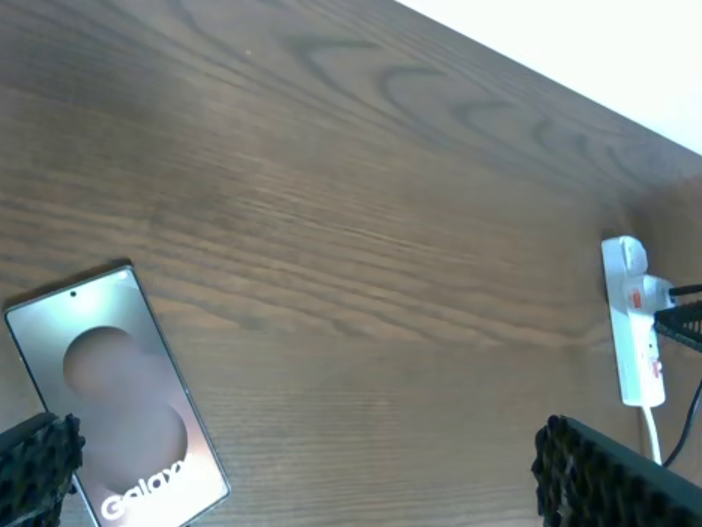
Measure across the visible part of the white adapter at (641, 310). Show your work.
True span ≈ 20.4 cm
Opposite edges: (632, 238), (655, 406)
Span in the image = √((655 − 632)² + (406 − 238)²) = 170 px
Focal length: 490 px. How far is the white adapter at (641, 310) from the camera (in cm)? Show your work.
Depth = focal length × true span / span in the image = 490 × 20.4 / 170 = 58.8 cm
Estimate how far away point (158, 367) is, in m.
0.307
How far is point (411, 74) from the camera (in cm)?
49.9
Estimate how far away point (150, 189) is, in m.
0.336
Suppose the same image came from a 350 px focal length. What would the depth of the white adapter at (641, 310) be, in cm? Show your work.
Depth = focal length × true span / span in the image = 350 × 20.4 / 170 = 42.0 cm
